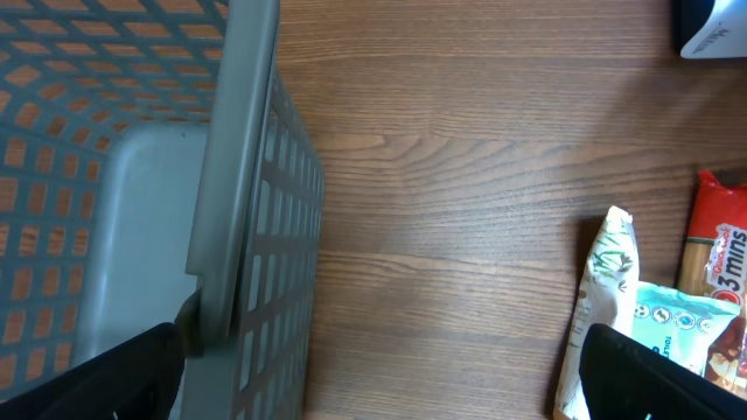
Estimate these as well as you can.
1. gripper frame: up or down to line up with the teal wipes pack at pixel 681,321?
Move down.
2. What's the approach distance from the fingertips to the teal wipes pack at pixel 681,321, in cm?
17.0 cm or so.
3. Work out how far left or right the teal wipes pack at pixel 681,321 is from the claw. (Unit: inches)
Maybe 10.1 in to the right.
